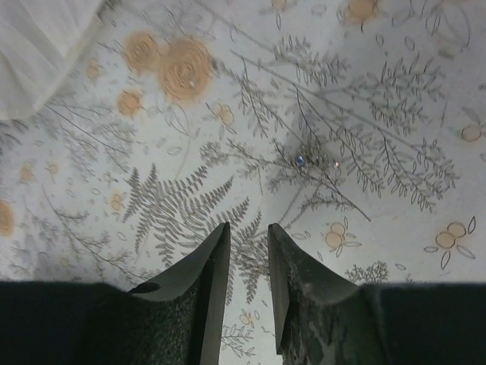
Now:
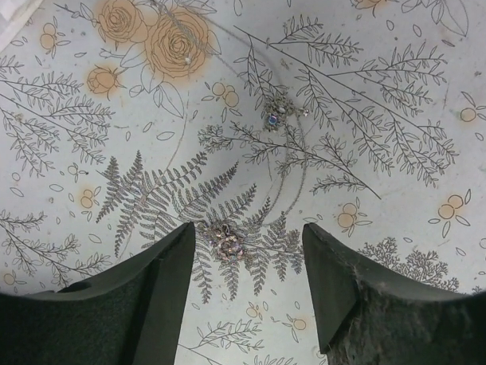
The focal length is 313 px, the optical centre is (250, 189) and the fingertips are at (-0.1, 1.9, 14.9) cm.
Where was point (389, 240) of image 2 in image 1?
[379, 265]
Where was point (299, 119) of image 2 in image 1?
[288, 136]
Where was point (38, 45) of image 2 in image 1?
[86, 76]
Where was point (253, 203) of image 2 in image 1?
[246, 216]
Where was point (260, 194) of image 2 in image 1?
[252, 207]
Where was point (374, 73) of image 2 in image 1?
[363, 90]
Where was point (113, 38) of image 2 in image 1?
[136, 67]
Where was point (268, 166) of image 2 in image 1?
[259, 182]
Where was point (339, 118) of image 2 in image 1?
[327, 136]
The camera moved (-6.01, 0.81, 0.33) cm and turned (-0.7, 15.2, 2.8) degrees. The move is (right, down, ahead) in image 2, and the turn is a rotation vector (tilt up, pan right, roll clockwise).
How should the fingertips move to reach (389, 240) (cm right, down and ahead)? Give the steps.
Same point in image 1: (379, 265)
Lens distortion: small
With the camera's turn undone = (379, 265) rotated by (0.7, -15.2, -2.8) degrees = (292, 252)
Parallax in x = 292 - 389 = -97 px
Pixels from centre = 292 - 250 = 42 px
Depth = (focal length * move right - pixels from centre * move ahead) / parallax = (313 * (-6.01) - 42 * 0.33) / (-97) = (-1881.13 - 13.86) / (-97) = -1894.99 / (-97) = 19.5 cm
Right of the camera = (x - centre x) * depth / focal length = (389 - 250) * 19.5 / 313 = 8.7 cm
Down from the camera = (y - centre y) * depth / focal length = (240 - 189) * 19.5 / 313 = 3.2 cm
Offset = (right, down, depth) - fingertips = (8.7, 3.2, 19.5) - (-0.1, 1.9, 14.9) = (8.8, 1.3, 4.6) cm
Between the fingers? no
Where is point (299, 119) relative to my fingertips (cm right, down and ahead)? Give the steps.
Same point in image 1: (288, 136)
Lens distortion: small
With the camera's turn undone = (288, 136) rotated by (0.7, -15.2, -2.8) degrees = (202, 132)
Parallax in x = 202 - 299 = -97 px
Pixels from centre = 202 - 250 = -48 px
Depth = (focal length * move right - pixels from centre * move ahead) / parallax = (313 * (-6.01) - (-48) * 0.33) / (-97) = (-1881.13 - (-15.84)) / (-97) = -1865.29 / (-97) = 19.2 cm
Right of the camera = (x - centre x) * depth / focal length = (299 - 250) * 19.2 / 313 = 3.0 cm
Down from the camera = (y - centre y) * depth / focal length = (119 - 189) * 19.2 / 313 = -4.3 cm
Offset = (right, down, depth) - fingertips = (3.0, -4.3, 19.2) - (-0.1, 1.9, 14.9) = (3.1, -6.2, 4.3) cm
Between the fingers? no
